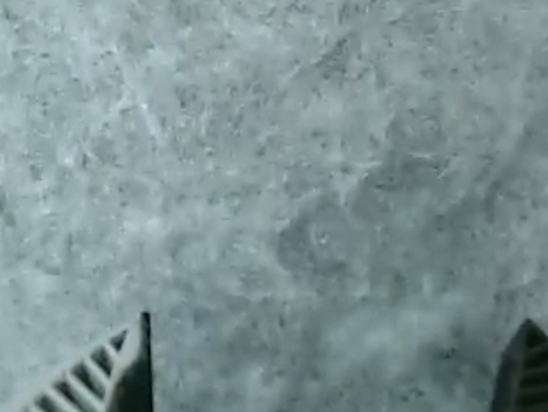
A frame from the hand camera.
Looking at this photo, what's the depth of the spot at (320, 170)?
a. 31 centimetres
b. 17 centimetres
b
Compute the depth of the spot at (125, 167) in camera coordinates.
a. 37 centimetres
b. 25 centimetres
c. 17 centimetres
c
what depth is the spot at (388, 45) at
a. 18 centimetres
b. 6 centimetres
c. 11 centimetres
a
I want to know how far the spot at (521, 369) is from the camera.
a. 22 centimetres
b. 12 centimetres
b
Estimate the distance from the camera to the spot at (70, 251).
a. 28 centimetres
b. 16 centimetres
b
